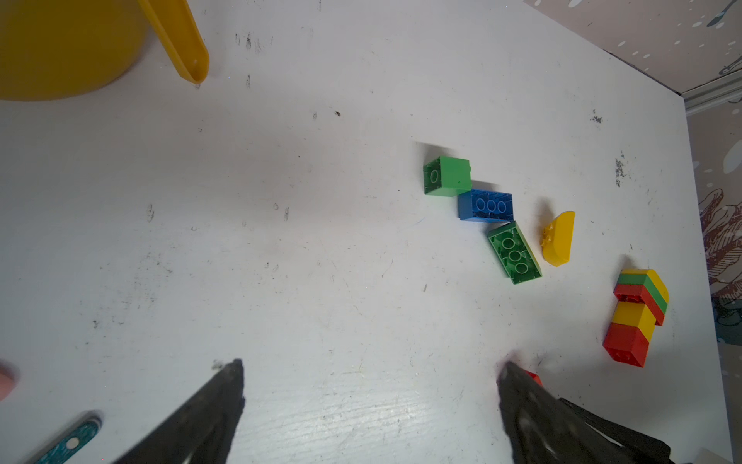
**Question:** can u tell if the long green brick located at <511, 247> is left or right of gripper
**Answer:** Right.

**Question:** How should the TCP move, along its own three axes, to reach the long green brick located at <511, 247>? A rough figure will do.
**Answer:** Right 17 cm, down 7 cm, forward 20 cm.

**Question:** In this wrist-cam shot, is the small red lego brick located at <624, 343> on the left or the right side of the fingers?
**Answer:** Right.

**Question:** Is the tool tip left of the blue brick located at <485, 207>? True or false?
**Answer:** True.

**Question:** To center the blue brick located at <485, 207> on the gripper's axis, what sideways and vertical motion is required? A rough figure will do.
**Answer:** Right 13 cm, down 3 cm.

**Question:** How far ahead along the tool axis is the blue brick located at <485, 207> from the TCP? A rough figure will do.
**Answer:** Around 21 cm.

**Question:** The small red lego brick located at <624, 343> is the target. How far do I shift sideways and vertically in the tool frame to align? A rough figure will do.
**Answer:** Right 35 cm, down 21 cm.

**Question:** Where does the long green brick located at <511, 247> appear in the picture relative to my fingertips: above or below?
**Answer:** Above.

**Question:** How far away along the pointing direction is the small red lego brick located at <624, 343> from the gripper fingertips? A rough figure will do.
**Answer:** Around 19 cm.

